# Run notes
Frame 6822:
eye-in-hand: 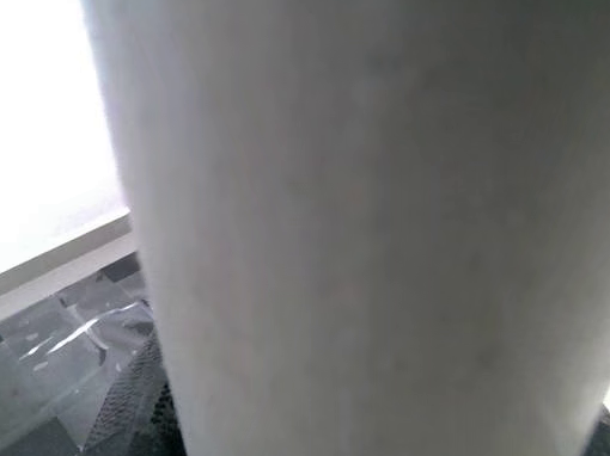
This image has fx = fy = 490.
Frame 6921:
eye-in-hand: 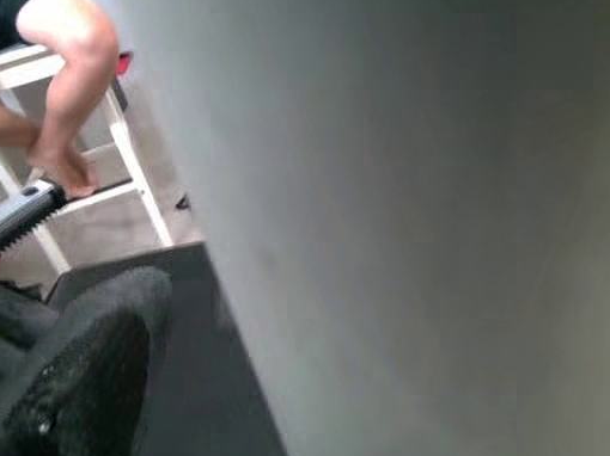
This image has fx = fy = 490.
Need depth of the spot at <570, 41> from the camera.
Around 65 millimeters.

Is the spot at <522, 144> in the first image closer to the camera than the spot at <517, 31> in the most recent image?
Yes.

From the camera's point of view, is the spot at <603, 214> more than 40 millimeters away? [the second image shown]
Yes.

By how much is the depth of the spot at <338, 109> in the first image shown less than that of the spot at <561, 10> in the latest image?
23 millimeters.

